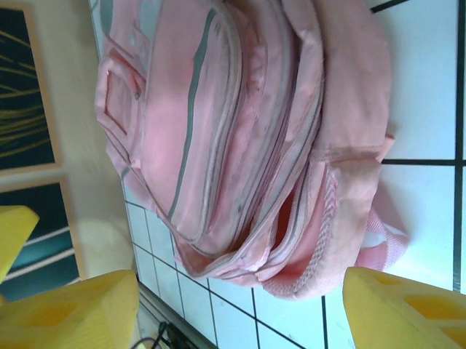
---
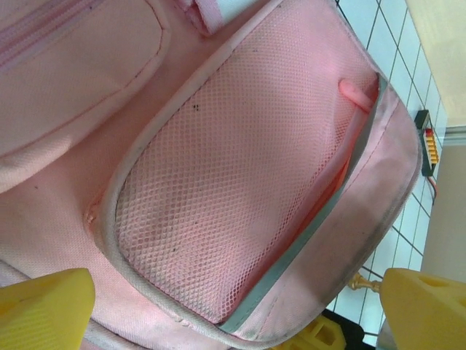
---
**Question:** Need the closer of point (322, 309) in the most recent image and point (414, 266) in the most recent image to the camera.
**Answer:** Of point (322, 309) in the most recent image and point (414, 266) in the most recent image, nearest the camera position is point (322, 309) in the most recent image.

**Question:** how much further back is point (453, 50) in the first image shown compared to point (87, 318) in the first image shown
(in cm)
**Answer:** Along the optical axis, point (453, 50) in the first image shown is offset behind point (87, 318) in the first image shown by 9.5 cm.

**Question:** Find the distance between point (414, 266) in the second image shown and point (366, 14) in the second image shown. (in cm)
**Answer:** A straight line from point (414, 266) in the second image shown to point (366, 14) in the second image shown would be 55.2 cm long.

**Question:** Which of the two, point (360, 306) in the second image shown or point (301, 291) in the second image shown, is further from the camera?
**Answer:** Between point (360, 306) in the second image shown and point (301, 291) in the second image shown, the one lying at greater depth is point (360, 306) in the second image shown.

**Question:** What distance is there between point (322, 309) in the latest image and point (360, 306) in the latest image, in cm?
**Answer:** The 3D distance between point (322, 309) in the latest image and point (360, 306) in the latest image comes to 37.0 cm.

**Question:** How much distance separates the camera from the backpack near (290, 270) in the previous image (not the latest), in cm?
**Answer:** Looking through the camera, the backpack near (290, 270) in the previous image (not the latest) is about 21.2 cm away.

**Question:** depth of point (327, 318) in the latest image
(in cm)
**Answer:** The distance from the camera to point (327, 318) in the latest image is 17.3 cm.

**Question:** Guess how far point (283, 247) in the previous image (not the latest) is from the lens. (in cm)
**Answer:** In camera coordinates, point (283, 247) in the previous image (not the latest) has a depth of 20.0 cm.

